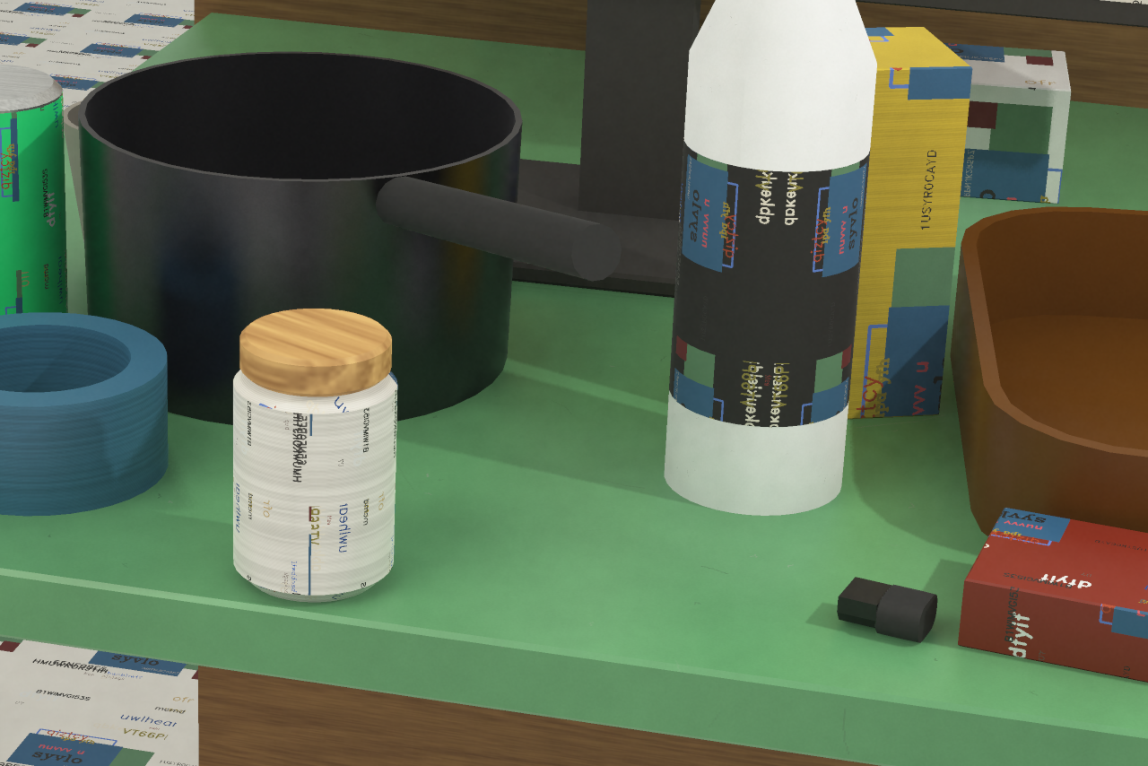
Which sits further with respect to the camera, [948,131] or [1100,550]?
[948,131]

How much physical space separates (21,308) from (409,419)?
19.0 cm

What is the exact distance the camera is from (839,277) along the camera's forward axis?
1.193 m

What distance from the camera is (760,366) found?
3.925ft

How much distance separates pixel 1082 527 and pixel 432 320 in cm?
30.6

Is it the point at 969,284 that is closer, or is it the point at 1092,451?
the point at 1092,451

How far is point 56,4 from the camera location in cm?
537.9

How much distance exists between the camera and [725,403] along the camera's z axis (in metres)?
1.206

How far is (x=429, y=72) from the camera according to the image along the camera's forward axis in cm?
140.6

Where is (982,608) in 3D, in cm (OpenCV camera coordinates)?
(15.4, 8.5, 110.9)

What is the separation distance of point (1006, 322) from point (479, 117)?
0.278 meters

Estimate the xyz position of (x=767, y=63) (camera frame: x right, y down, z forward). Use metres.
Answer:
(0.076, -0.125, 1.152)

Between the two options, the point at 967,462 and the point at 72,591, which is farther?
the point at 967,462

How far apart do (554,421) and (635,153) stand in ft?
0.866

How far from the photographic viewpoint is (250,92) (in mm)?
1421

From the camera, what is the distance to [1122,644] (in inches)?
43.08

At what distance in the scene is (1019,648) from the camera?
1.109 m
